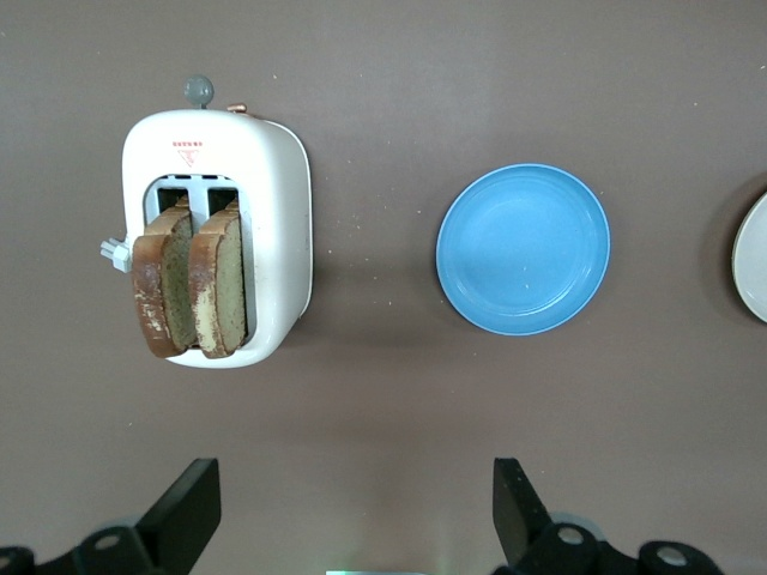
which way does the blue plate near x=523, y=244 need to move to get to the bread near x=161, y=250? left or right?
left

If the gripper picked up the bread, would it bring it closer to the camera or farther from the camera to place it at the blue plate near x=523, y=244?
farther

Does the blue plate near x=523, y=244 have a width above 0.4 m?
No.

